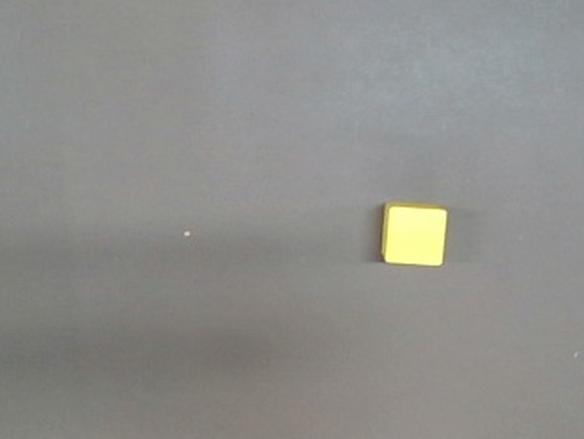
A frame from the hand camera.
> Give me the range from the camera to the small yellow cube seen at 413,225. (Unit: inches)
23.3 in
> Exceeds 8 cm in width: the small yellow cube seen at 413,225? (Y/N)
N
